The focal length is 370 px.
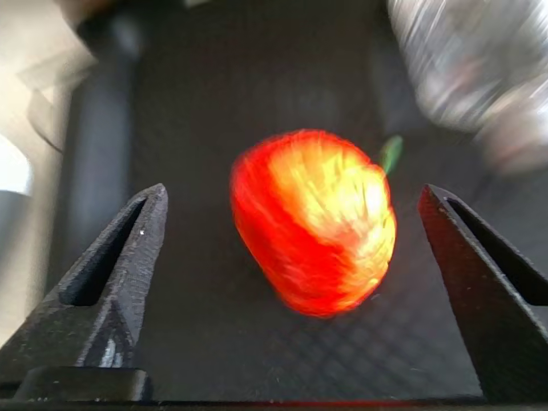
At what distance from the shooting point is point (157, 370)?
209mm

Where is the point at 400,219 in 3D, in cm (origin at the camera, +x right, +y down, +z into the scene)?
(6.6, 0.7, 19.4)

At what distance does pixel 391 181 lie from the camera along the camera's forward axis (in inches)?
7.95

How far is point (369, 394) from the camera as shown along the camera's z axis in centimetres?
17.3

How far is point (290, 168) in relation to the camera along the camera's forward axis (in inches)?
5.84

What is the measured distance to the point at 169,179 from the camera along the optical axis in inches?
9.77

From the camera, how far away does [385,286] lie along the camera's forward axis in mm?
186

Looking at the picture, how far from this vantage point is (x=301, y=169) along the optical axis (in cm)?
14.7

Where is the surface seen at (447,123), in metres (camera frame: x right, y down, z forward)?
(0.094, -0.045, 0.201)

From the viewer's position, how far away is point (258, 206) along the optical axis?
0.489 feet

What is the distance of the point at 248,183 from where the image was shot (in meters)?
0.153
